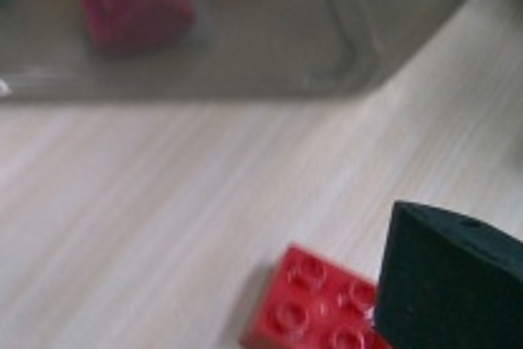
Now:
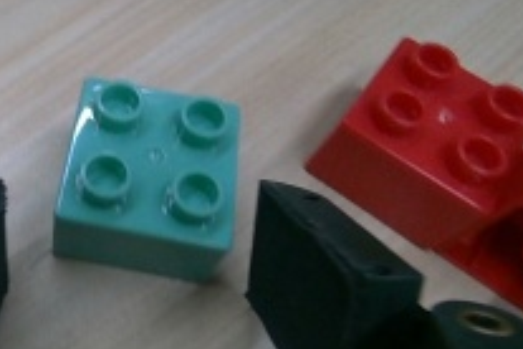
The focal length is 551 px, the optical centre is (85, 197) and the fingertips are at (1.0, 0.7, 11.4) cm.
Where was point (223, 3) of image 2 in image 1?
[162, 210]
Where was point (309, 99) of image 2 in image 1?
[235, 282]
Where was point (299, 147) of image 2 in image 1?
[232, 326]
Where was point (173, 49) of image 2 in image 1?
[131, 261]
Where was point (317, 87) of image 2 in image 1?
[239, 270]
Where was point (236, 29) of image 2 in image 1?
[174, 231]
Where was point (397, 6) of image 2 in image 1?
[290, 182]
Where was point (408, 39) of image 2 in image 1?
[292, 246]
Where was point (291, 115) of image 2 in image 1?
[224, 299]
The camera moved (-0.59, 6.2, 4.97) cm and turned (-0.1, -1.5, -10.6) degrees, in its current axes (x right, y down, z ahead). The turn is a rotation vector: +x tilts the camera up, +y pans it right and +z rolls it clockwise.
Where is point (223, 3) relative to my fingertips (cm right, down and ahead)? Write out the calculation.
In image 1: (162, 210)
Lens distortion: small
Corrected for the turn = (162, 210) rotated by (0.1, 1.5, 10.6) degrees = (173, 224)
Shift in y = 224 - 3 = 221 px
Pixels from centre = 224 - 197 = 27 px
Depth = (focal length · move down - pixels from centre · move ahead) / shift = (551 · 6.2 - 27 · 4.97) / 221 = (3416.2 - 134.19) / 221 = 3282.01 / 221 = 14.9 cm
Right of the camera = (x - centre x) · depth / focal length = (223 - 85) · 14.9 / 551 = 3.7 cm
Down from the camera = (y - centre y) · depth / focal length = (3 - 197) · 14.9 / 551 = -5.2 cm
From the fingertips = (right, down, depth) - fingertips = (3.7, -5.2, 14.9) - (1.0, 0.7, 11.4) = (2.7, -5.9, 3.5) cm
Would the fingertips close on that exact spot? no
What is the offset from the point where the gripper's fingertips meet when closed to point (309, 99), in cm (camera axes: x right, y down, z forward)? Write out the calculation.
In image 1: (235, 282)
Lens distortion: small
Corrected for the turn = (235, 282) rotated by (0.1, 1.5, 10.6) degrees = (232, 309)
Shift in y = 309 - 99 = 210 px
Pixels from centre = 309 - 197 = 112 px
Depth = (focal length · move down - pixels from centre · move ahead) / shift = (551 · 6.2 - 112 · 4.97) / 210 = (3416.2 - 556.64) / 210 = 2859.56 / 210 = 13.6 cm
Right of the camera = (x - centre x) · depth / focal length = (309 - 85) · 13.6 / 551 = 5.5 cm
Down from the camera = (y - centre y) · depth / focal length = (99 - 197) · 13.6 / 551 = -2.4 cm
From the fingertips = (right, down, depth) - fingertips = (5.5, -2.4, 13.6) - (1.0, 0.7, 11.4) = (4.5, -3.1, 2.2) cm
Would the fingertips close on that exact spot? no
